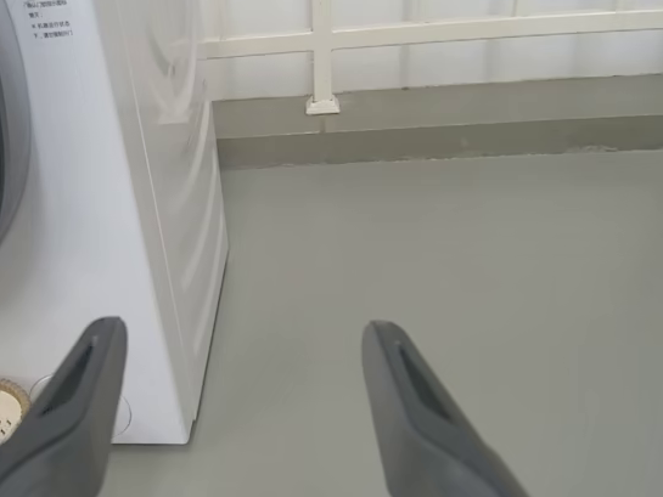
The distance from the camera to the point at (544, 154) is 1207 millimeters.
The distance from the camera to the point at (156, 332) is 521 millimeters.
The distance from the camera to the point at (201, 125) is 714 millimeters.
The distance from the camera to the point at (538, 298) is 840 millimeters.
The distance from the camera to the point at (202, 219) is 712 millimeters.
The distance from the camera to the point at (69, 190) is 442 millimeters.
